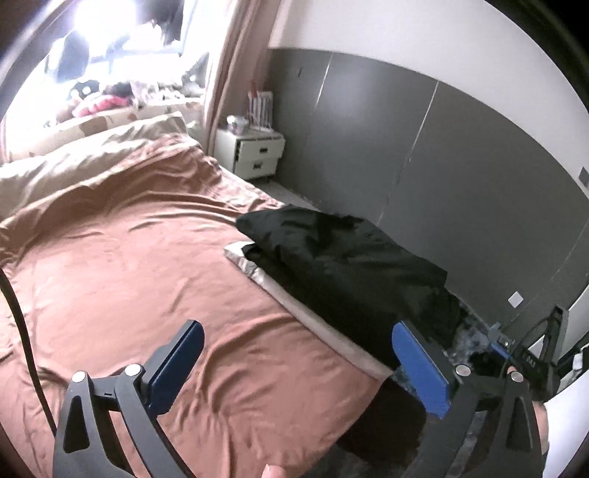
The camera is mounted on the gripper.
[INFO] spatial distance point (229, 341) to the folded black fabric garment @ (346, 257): 9.9 inches
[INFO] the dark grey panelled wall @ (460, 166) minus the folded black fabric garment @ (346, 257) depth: 18.4 inches
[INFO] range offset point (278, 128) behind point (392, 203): 12.0 inches
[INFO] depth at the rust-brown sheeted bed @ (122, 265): 16.0 inches
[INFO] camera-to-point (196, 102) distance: 49.2 inches
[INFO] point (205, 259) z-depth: 19.1 inches
